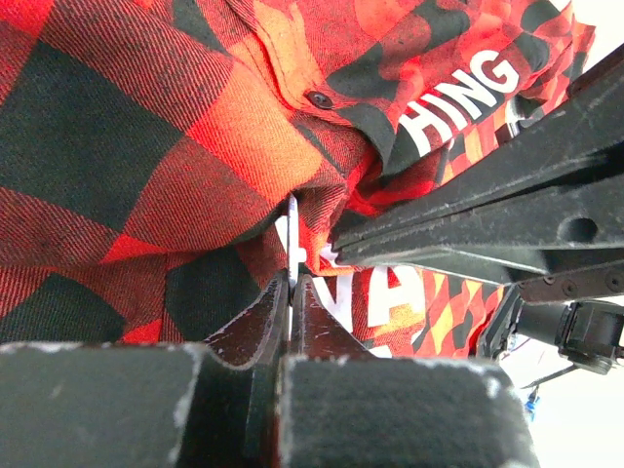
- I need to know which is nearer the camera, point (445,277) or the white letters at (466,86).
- The white letters at (466,86), I think.
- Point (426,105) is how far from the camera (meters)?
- About 0.235 meters from the camera.
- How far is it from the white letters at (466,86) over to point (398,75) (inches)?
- I'd say 2.4 inches.
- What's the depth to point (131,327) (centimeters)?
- The camera is 13.6 centimeters from point (131,327).
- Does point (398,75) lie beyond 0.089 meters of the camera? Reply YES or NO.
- YES
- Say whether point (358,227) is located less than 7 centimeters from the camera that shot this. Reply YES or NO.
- NO
